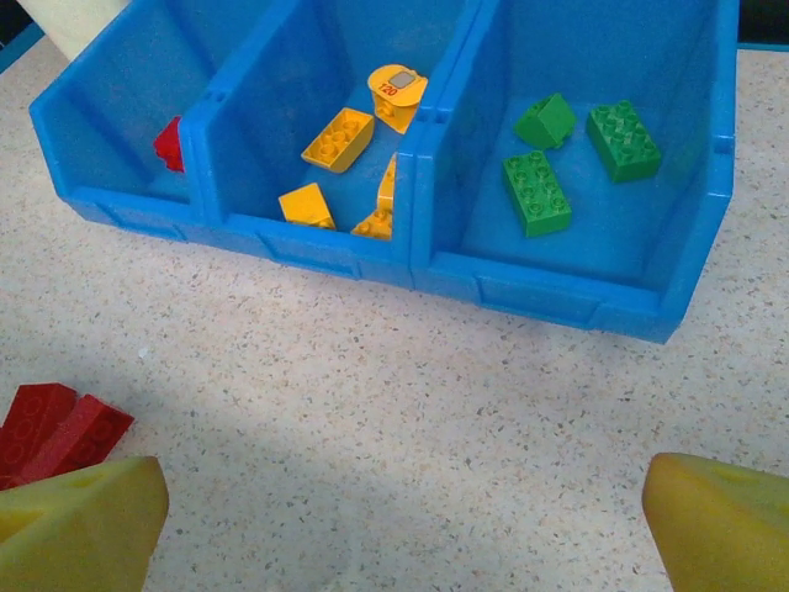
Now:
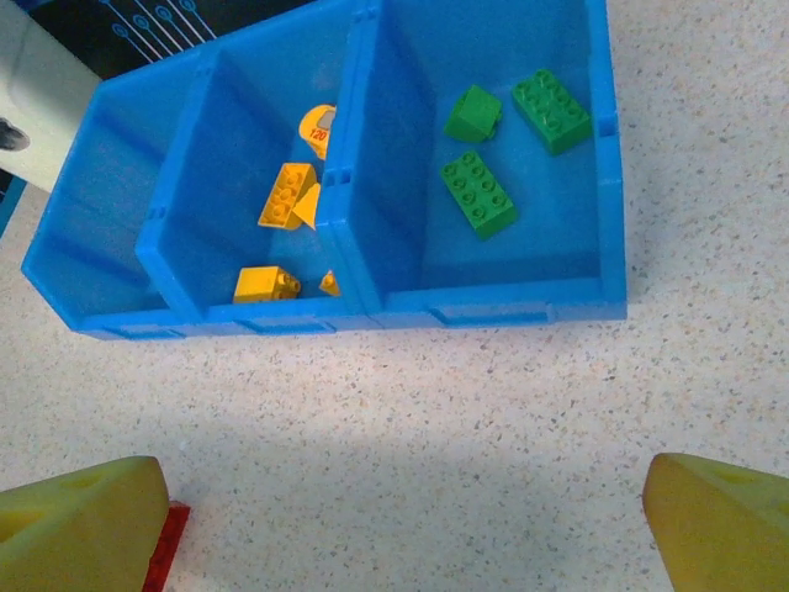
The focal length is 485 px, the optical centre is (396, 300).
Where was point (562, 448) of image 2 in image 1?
[563, 454]
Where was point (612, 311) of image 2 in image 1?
[659, 329]
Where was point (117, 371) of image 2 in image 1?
[87, 258]
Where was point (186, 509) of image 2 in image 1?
[128, 419]
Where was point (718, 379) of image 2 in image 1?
[729, 426]
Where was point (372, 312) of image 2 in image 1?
[416, 265]
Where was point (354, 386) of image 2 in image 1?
[357, 340]
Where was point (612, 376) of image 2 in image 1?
[627, 398]
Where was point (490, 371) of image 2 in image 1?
[505, 362]
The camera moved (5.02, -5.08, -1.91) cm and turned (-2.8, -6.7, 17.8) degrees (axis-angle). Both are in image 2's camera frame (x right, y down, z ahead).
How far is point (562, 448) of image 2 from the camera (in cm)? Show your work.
In image 1: (563, 454)
Lens distortion: small
Corrected for the turn = (563, 454) rotated by (2.8, 6.7, -17.8) degrees = (664, 367)
Parallax in x = 664 - 562 = 102 px
Pixels from centre = 664 - 396 = 268 px
Depth = (focal length × move right - pixels from centre × move ahead) / parallax = (485 × 5.02 - 268 × (-1.91)) / 102 = (2434.7 - (-511.88)) / 102 = 2946.58 / 102 = 28.9 cm
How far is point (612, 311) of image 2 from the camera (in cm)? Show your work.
In image 1: (659, 329)
Lens distortion: small
Corrected for the turn = (659, 329) rotated by (2.8, 6.7, -17.8) degrees = (730, 210)
Parallax in x = 730 - 612 = 118 px
Pixels from centre = 730 - 396 = 334 px
Depth = (focal length × move right - pixels from centre × move ahead) / parallax = (485 × 5.02 - 334 × (-1.91)) / 118 = (2434.7 - (-637.94)) / 118 = 3072.64 / 118 = 26.0 cm
